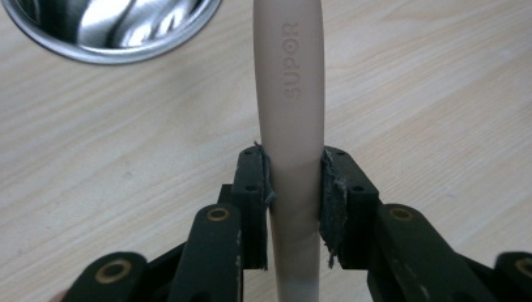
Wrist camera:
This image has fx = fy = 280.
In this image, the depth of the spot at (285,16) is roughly 3 inches.
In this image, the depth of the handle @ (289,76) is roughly 3 inches.
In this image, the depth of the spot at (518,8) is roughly 9 inches.
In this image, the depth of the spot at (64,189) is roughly 6 inches.
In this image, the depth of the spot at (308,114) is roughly 3 inches.
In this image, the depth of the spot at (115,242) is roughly 6 inches.
